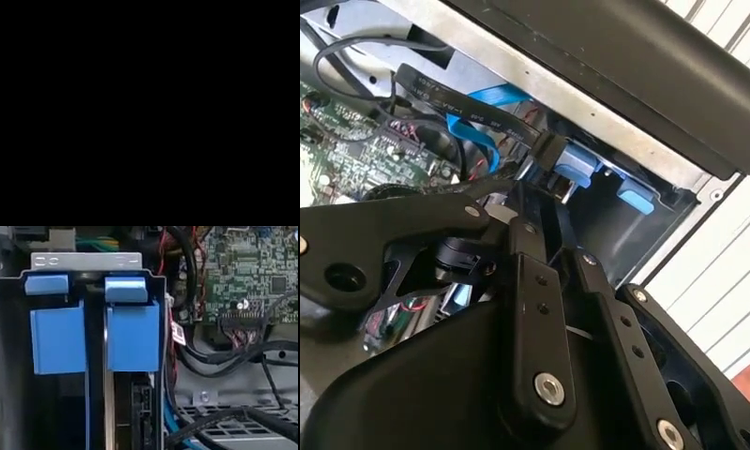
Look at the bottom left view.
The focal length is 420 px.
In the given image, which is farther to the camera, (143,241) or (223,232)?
(223,232)

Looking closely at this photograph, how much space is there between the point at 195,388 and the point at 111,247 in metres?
0.134

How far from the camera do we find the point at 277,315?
0.322 m

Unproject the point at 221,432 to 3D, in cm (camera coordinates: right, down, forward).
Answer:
(4.3, 5.7, 25.4)

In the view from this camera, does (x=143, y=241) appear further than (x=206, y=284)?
No

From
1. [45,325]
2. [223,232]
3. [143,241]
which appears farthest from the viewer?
[223,232]

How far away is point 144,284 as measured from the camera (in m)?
0.169

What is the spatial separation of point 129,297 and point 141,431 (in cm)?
5.7

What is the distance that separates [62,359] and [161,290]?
0.049 metres

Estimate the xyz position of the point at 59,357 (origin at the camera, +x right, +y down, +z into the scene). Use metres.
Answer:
(-0.036, 0.008, 0.167)

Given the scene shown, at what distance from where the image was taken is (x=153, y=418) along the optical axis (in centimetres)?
18.1

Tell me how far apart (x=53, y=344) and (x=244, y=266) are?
0.192 m

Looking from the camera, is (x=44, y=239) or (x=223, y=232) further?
(x=223, y=232)

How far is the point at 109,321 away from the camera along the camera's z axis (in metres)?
0.169

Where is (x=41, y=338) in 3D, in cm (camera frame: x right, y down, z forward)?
(-4.4, 0.0, 16.7)

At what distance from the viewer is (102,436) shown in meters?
0.200

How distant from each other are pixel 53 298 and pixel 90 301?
0.053ft

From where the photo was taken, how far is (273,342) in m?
0.321

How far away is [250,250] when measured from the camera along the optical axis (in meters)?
0.316

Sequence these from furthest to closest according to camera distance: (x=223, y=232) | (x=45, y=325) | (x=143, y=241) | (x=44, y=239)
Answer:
(x=223, y=232) → (x=143, y=241) → (x=44, y=239) → (x=45, y=325)

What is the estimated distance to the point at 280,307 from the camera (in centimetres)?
32.2

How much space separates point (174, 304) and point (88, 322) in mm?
114

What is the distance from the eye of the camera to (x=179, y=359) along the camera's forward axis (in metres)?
0.318
